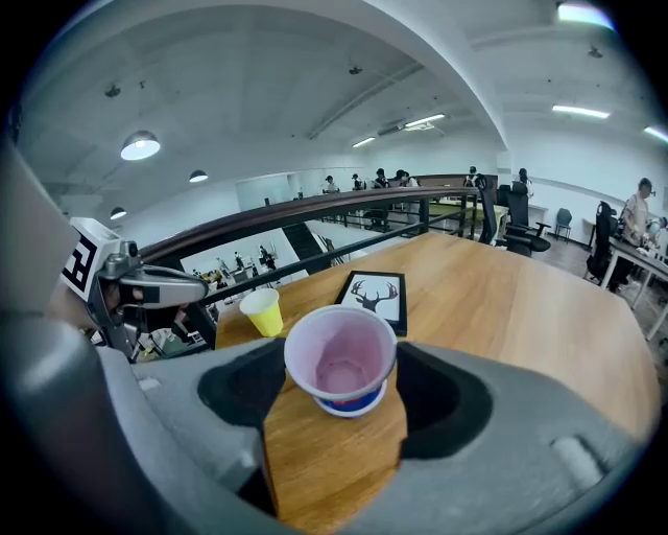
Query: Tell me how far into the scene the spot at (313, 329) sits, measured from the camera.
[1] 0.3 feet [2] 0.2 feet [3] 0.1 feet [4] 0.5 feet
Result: 1
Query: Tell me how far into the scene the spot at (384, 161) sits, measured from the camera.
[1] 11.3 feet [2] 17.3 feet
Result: 2
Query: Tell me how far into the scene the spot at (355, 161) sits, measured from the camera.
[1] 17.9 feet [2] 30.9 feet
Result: 1
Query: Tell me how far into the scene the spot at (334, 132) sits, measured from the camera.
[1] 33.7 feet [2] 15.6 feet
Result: 2
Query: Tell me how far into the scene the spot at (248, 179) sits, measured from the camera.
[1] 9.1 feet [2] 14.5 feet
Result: 2
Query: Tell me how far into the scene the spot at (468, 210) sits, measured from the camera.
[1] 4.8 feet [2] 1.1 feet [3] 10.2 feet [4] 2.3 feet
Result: 1
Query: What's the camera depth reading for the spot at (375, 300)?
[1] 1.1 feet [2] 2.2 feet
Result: 1
